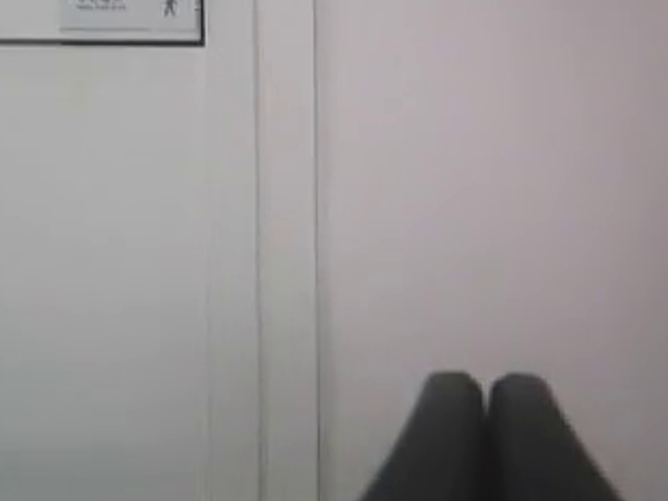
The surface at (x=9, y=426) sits 100.1 cm from the camera.
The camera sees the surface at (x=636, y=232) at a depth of 85.6 cm.
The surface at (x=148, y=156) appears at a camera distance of 94.6 cm.
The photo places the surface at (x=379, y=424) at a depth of 92.4 cm.
